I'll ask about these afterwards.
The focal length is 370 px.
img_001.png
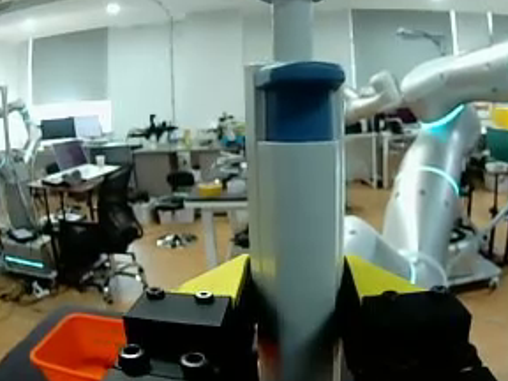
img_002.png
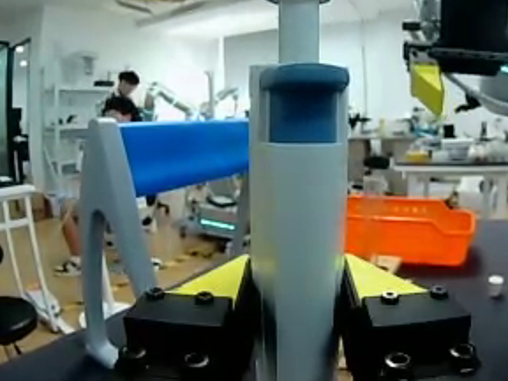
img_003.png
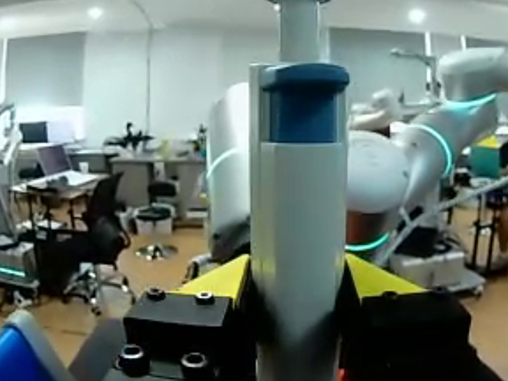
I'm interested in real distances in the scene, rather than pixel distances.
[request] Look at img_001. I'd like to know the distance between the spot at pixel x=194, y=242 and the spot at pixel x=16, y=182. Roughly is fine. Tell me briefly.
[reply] Just about 1.6 m.
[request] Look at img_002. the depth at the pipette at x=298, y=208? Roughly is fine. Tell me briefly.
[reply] Roughly 0.1 m.
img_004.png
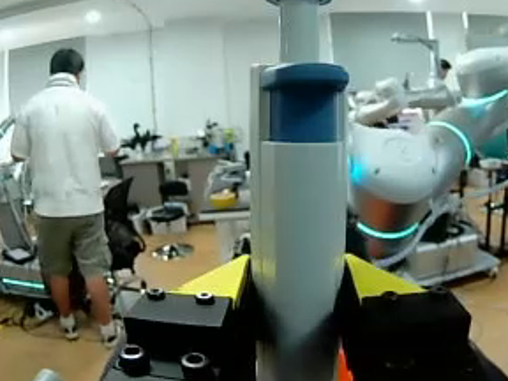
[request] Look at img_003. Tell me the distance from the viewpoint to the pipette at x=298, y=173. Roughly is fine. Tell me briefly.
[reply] Maybe 0.1 m.
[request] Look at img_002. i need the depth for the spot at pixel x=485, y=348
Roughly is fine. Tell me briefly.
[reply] Approximately 0.3 m.
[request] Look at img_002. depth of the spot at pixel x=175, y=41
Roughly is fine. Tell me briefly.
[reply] Estimated at 5.7 m.
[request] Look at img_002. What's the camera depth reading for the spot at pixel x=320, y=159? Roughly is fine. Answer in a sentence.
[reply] The camera is 0.1 m from the spot at pixel x=320, y=159.
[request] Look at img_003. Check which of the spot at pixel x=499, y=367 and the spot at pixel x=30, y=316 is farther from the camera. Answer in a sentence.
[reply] The spot at pixel x=499, y=367 is further away.
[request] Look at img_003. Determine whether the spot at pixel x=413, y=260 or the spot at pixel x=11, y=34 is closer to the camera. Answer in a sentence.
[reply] The spot at pixel x=413, y=260 is the nearer one.
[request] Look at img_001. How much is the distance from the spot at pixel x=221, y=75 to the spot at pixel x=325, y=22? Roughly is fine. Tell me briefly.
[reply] Just about 1.7 m.
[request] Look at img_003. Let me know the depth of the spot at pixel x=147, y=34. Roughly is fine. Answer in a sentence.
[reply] It's about 4.9 m away.
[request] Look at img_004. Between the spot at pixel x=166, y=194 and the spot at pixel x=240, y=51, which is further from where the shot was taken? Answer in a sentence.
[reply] The spot at pixel x=240, y=51 is deeper.
